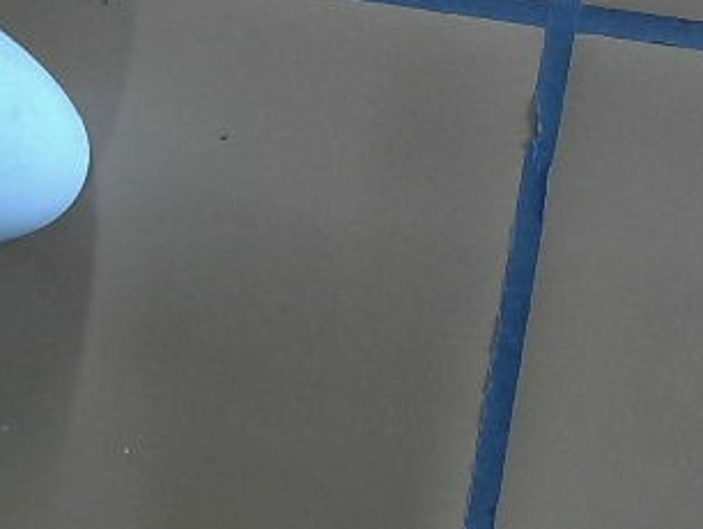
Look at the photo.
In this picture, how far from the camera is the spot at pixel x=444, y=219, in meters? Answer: 0.362 meters
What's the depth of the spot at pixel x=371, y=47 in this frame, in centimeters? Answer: 36.8 centimeters
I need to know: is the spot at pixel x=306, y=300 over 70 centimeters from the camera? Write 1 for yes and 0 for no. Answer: 0
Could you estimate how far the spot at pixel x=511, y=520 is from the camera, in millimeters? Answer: 356 millimeters
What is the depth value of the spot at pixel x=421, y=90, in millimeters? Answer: 365 millimeters
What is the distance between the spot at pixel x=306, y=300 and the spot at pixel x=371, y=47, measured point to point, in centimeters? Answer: 9.0 centimeters
